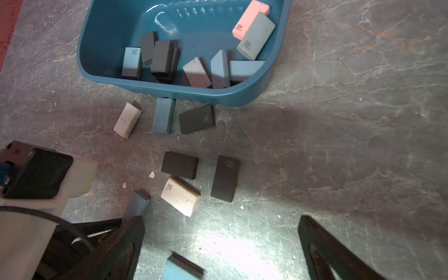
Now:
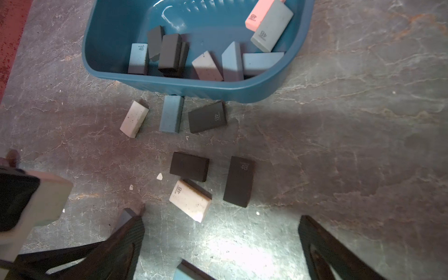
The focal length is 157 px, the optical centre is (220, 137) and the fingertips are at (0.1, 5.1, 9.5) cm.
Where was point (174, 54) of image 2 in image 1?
[166, 60]
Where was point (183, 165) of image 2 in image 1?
[174, 163]
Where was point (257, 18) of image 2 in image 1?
[242, 28]
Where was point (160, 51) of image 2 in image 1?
[153, 55]
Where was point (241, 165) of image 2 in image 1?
[227, 164]
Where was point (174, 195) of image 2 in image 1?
[165, 192]
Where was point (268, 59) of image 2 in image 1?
[252, 66]
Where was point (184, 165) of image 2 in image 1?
[175, 163]
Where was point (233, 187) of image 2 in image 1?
[220, 184]
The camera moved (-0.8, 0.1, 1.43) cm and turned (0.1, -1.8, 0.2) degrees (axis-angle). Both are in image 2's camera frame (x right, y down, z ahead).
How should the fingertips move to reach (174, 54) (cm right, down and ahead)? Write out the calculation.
In image 1: (166, 60)
Lens distortion: small
With the camera's turn undone = (166, 60) rotated by (-0.1, 1.8, -0.2) degrees = (171, 61)
Disparity in y = 61 - 54 = 7 px, too small to triangulate
Depth by eye ≈ 19.6 cm
Right of the camera ≈ -5.8 cm
Down from the camera ≈ -9.6 cm
From the fingertips = (right, down, depth) - fingertips = (-5.8, -9.6, 19.6) - (0.1, 5.1, 9.5) = (-5.9, -14.7, 10.1) cm
Between the fingers? no
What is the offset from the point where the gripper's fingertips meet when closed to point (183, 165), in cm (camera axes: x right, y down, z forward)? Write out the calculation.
In image 1: (174, 163)
Lens distortion: small
With the camera's turn undone = (174, 163) rotated by (-0.1, 1.8, -0.2) degrees = (179, 163)
Disparity in x = 179 - 183 = -4 px, too small to triangulate
Depth by eye ≈ 18.3 cm
Right of the camera ≈ -4.3 cm
Down from the camera ≈ 3.0 cm
From the fingertips = (right, down, depth) - fingertips = (-4.3, 3.0, 18.3) - (0.1, 5.1, 9.5) = (-4.4, -2.1, 8.8) cm
Between the fingers? no
